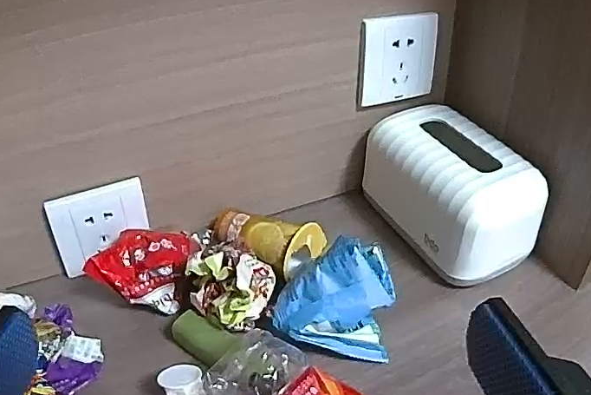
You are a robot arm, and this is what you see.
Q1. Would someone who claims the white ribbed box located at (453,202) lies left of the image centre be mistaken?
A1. yes

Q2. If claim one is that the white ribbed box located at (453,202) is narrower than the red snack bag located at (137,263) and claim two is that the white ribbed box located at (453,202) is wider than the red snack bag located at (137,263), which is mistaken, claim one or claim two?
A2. claim one

